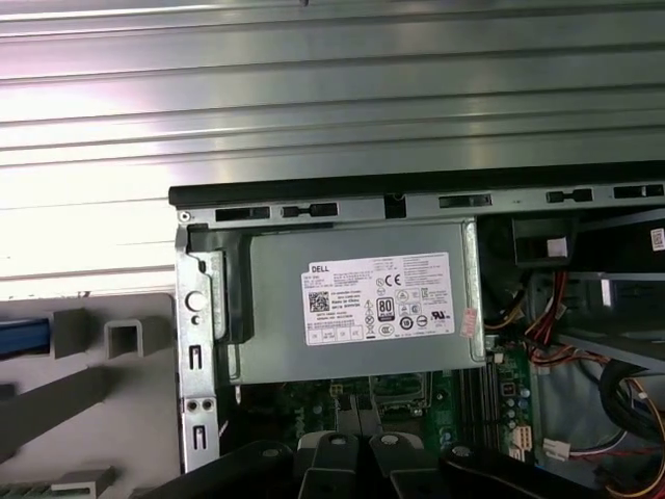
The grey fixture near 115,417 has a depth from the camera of 35.7 cm.
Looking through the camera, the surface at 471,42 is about 38.7 cm away.
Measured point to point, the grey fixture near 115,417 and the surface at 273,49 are 36.2 cm apart.
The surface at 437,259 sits 21.6 cm from the camera.
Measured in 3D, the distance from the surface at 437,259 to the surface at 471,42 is 27.7 cm.
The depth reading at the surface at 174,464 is 35.6 cm.
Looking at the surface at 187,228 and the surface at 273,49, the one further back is the surface at 273,49.
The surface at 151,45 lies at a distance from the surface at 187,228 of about 27.1 cm.
